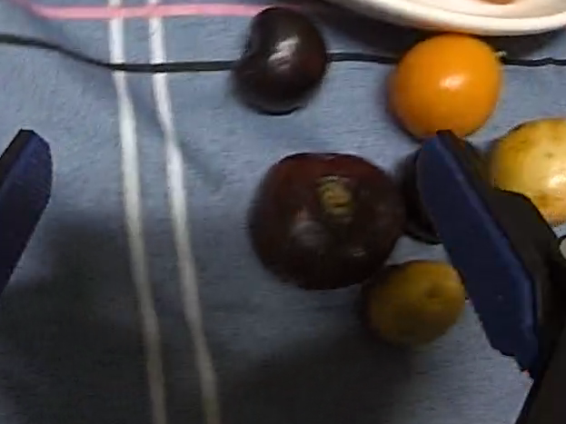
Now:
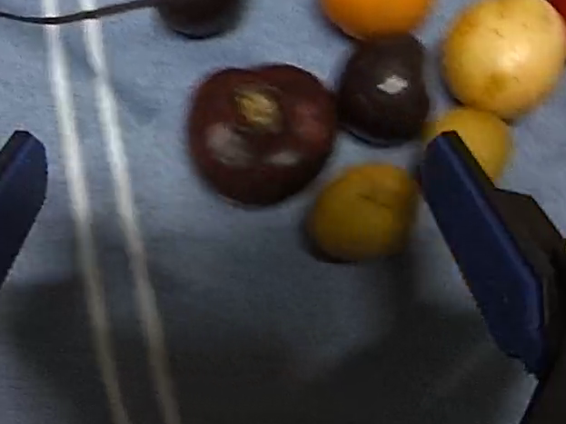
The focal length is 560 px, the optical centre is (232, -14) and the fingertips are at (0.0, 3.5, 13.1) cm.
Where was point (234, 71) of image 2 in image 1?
[309, 155]
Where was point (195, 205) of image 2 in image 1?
[255, 279]
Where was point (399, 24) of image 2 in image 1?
[462, 131]
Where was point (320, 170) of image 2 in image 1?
[382, 263]
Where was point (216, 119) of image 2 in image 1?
[297, 205]
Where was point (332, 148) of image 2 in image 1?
[394, 243]
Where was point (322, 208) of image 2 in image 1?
[382, 299]
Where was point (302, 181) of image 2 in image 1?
[367, 271]
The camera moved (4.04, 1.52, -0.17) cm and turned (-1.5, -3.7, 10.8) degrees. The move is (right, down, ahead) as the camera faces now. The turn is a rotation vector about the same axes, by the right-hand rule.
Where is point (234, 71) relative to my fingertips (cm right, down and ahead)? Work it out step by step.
Match in image 1: (309, 155)
Lens distortion: small
With the camera's turn undone = (309, 155) rotated by (1.5, 3.7, -10.8) degrees = (375, 120)
Disparity in x = 375 - 234 = 141 px
Pixels from centre = 375 - 232 = 143 px
Depth = (focal length * move right - pixels from centre * move ahead) / disparity = (560 * 4.04 - 143 * (-0.17)) / 141 = (2262.4 - (-24.31)) / 141 = 2286.71 / 141 = 16.2 cm
Right of the camera = (x - centre x) * depth / focal length = (234 - 232) * 16.2 / 560 = 0.1 cm
Down from the camera = (y - centre y) * depth / focal length = (71 - (-14)) * 16.2 / 560 = 2.5 cm
From the fingertips = (right, down, depth) - fingertips = (0.1, 2.5, 16.2) - (0.0, 3.5, 13.1) = (0.1, -1.0, 3.1) cm
Between the fingers? no
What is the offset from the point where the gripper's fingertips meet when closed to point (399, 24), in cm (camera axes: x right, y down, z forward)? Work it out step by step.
Match in image 1: (462, 131)
Lens distortion: too large to triangulate
Depth by eye ~ 15.9 cm
Right of the camera ~ 4.9 cm
Down from the camera ~ 1.1 cm
From the fingertips = (right, down, depth) - fingertips = (4.9, 1.1, 15.9) - (0.0, 3.5, 13.1) = (4.9, -2.4, 2.8) cm
Between the fingers? no
